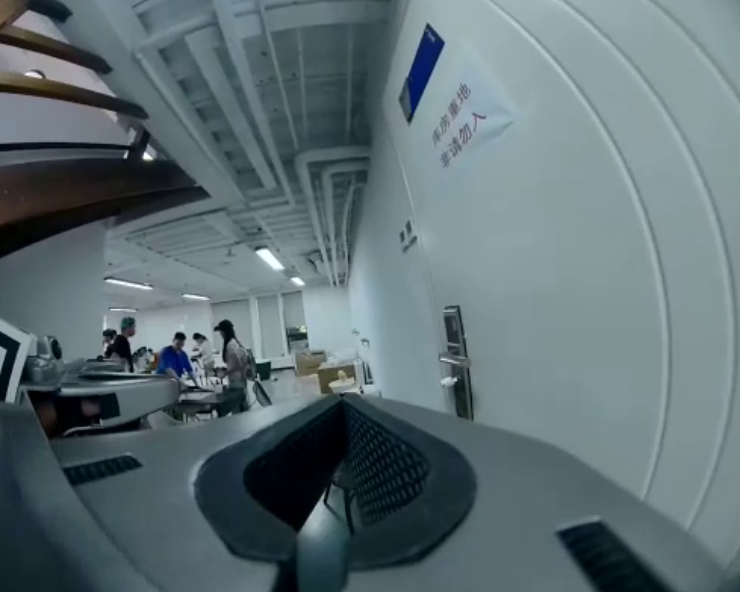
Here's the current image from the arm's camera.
Q: Estimate the camera's range to the surface at [453, 329].
Options: 62.3 cm | 33.3 cm
A: 62.3 cm
Q: Any idea how far the surface at [424, 392] is from the surface at [530, 271]?
Options: 54.6 cm | 93.1 cm
A: 93.1 cm
Q: Which one is closer up, the surface at [370, 111] or the surface at [318, 300]?
Options: the surface at [370, 111] | the surface at [318, 300]
A: the surface at [370, 111]
Q: Which object has the greater depth, the surface at [424, 392] or the surface at [530, 271]?
Options: the surface at [530, 271] | the surface at [424, 392]
A: the surface at [424, 392]
Q: Depth of the surface at [156, 386] from the viewer?
Options: 12.6 cm | 7.4 cm | 21.6 cm
A: 12.6 cm
Q: please estimate depth for the surface at [198, 147]
Options: 105.7 cm | 48.8 cm | 22.5 cm
A: 105.7 cm
Q: Distance between the surface at [318, 300] and the surface at [156, 386] please
Options: 421.3 cm | 707.2 cm
A: 421.3 cm
